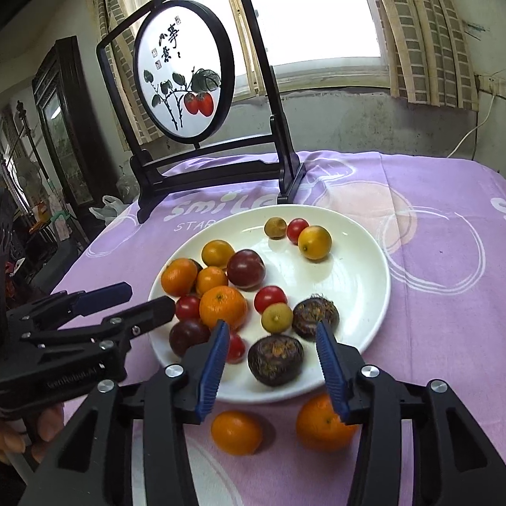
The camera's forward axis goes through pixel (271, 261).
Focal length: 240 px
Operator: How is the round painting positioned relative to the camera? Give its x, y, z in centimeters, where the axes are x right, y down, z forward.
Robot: (-14.6, -32.1, 27.6)
